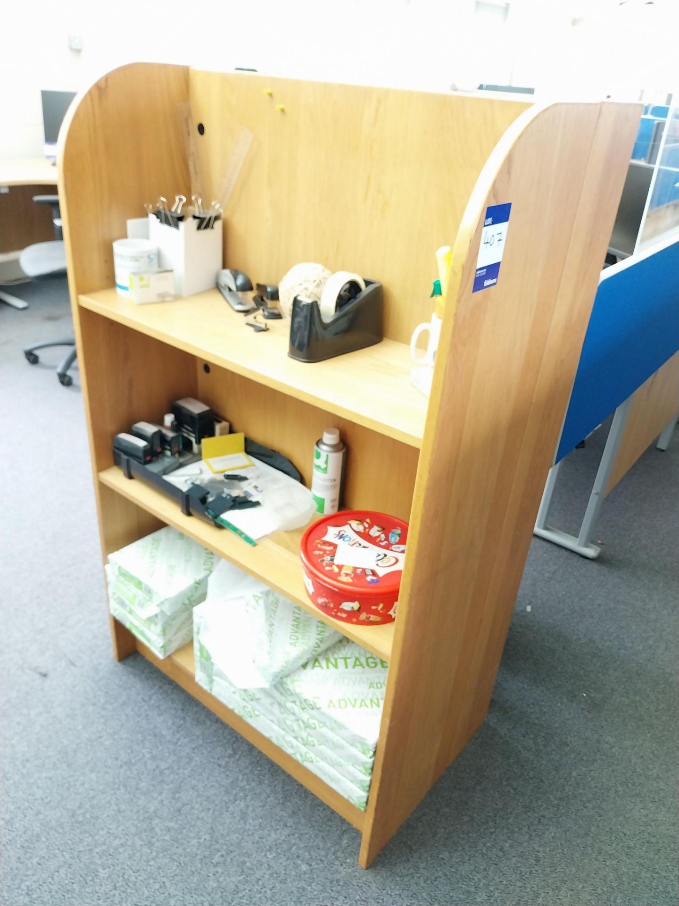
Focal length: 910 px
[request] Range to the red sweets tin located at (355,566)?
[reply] 1.73 metres
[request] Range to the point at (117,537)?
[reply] 2.22 metres
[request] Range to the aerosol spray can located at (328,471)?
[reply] 1.93 metres
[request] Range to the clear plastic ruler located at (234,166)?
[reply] 1.91 metres
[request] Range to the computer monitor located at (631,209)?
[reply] 3.10 metres
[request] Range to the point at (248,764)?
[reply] 2.08 metres
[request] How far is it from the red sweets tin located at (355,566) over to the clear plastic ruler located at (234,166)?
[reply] 0.87 metres
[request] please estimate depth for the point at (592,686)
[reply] 2.37 metres
